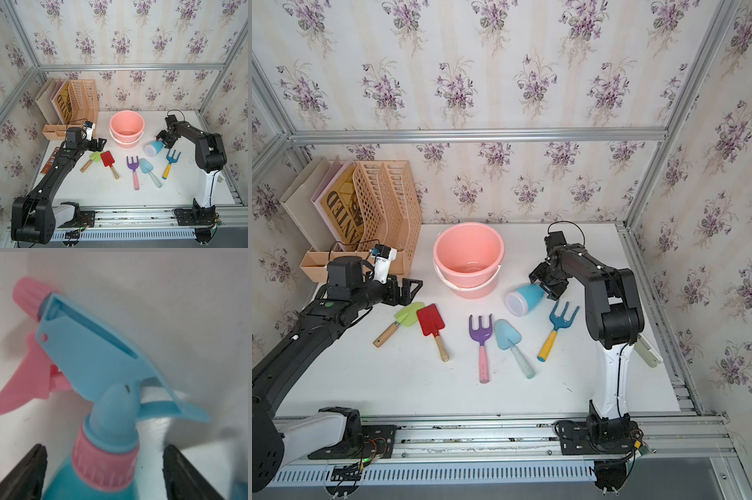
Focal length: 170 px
[INFO] end effector tip to the blue plastic spray bottle located at column 88, row 363 distance: 0.052 meters
